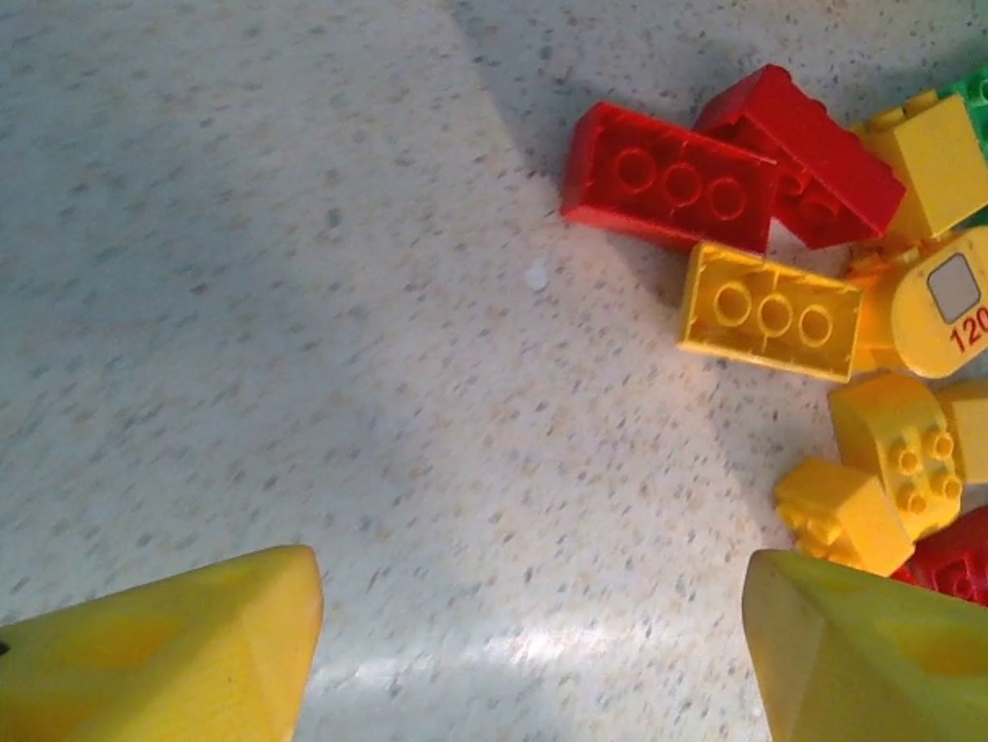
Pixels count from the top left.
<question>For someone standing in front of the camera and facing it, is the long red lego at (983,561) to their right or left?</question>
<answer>left</answer>
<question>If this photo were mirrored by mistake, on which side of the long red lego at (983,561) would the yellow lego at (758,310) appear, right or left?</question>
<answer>right</answer>
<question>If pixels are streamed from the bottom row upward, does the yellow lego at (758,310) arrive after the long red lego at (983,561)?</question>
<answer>yes</answer>
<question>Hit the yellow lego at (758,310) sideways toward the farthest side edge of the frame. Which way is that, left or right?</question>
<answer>left</answer>
